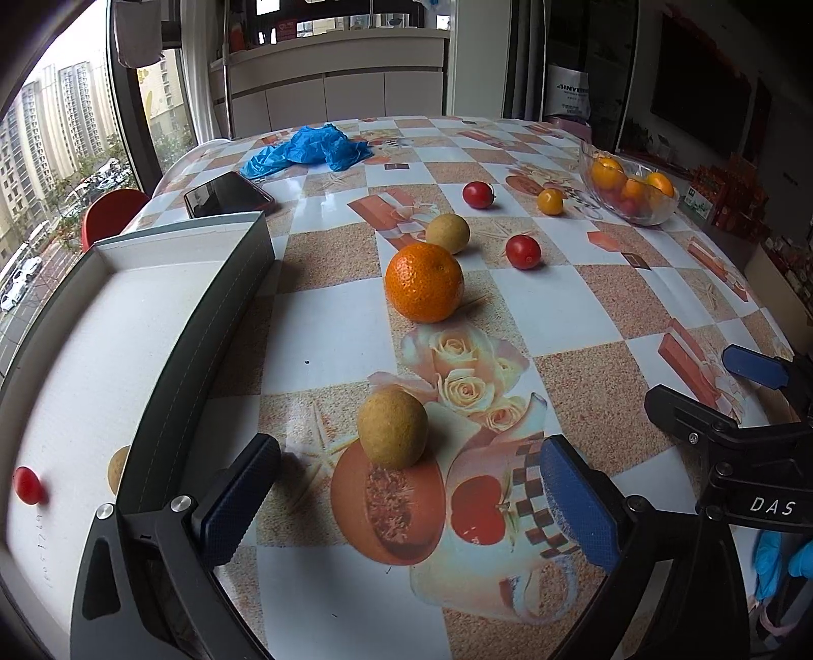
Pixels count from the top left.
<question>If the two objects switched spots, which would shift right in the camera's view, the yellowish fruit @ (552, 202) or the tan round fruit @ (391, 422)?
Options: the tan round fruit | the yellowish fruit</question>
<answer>the tan round fruit</answer>
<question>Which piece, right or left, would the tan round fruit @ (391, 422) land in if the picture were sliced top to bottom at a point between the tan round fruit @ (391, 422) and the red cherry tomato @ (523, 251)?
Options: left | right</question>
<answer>left</answer>
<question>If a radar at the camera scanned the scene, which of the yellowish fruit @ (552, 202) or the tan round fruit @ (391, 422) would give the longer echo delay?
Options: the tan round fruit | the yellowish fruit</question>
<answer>the yellowish fruit</answer>
